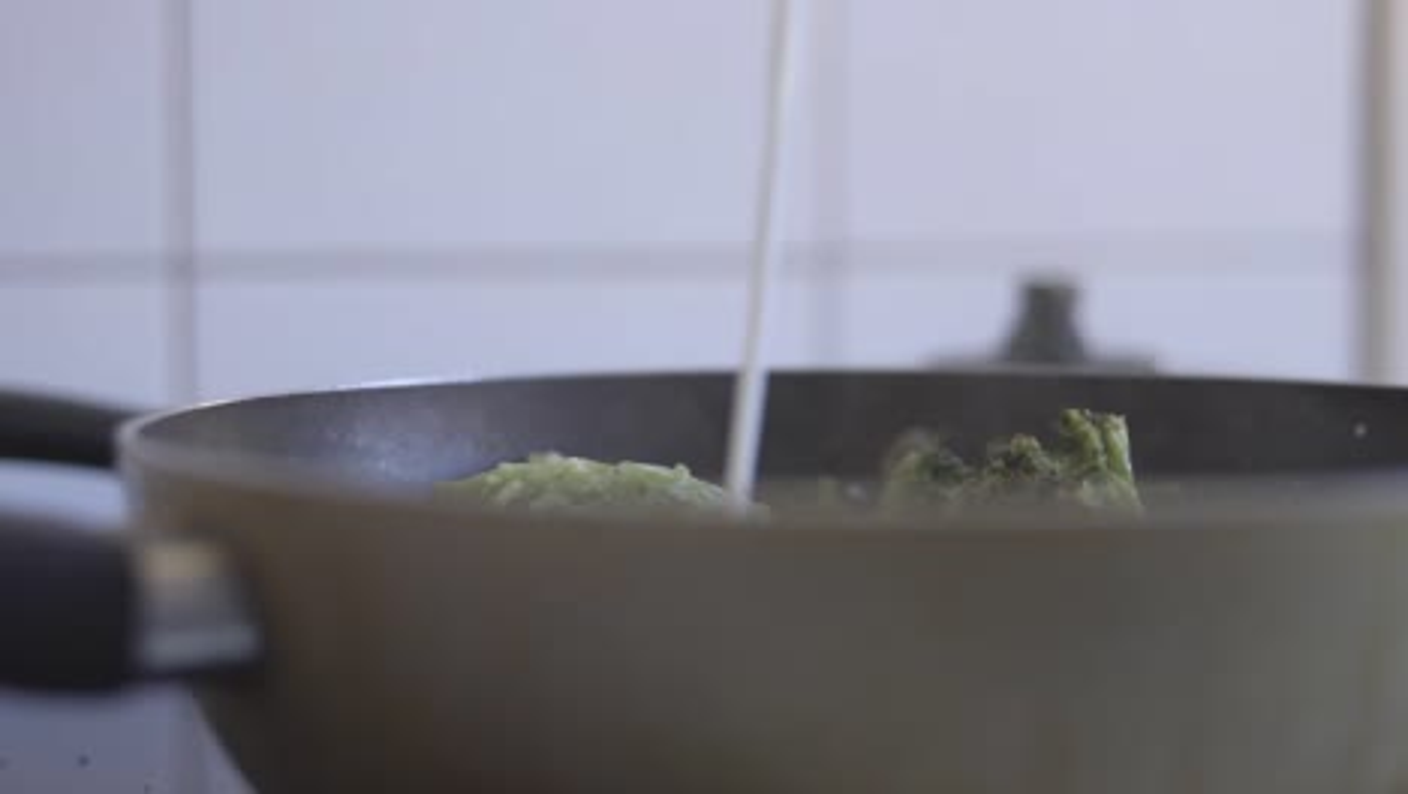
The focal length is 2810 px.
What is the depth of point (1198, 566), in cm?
40.9
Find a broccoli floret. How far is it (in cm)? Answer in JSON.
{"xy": [1018, 470], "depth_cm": 56.5}
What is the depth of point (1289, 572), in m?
0.414
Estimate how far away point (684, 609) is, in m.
0.409
